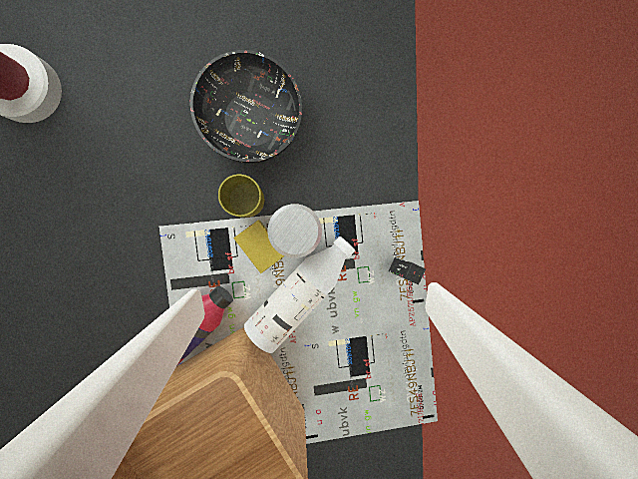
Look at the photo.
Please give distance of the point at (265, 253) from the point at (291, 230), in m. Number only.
0.124
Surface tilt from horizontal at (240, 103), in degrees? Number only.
0
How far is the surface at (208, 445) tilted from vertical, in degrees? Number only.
90
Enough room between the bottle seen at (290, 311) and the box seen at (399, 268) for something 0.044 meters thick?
Yes
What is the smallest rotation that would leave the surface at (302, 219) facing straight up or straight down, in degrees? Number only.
0
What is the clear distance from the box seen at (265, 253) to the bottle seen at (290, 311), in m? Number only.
0.024
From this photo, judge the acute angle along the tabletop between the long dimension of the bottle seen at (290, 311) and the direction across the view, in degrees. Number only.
47
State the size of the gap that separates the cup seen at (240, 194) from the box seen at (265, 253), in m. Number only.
0.009
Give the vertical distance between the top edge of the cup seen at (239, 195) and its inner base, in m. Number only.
0.048
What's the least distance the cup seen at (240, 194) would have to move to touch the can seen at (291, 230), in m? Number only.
0.029
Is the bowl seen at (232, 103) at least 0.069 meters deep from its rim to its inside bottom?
No
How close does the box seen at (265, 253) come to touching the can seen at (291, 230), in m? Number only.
0.005
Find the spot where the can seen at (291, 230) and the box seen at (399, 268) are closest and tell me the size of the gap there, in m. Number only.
0.127
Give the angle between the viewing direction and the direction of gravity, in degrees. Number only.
6
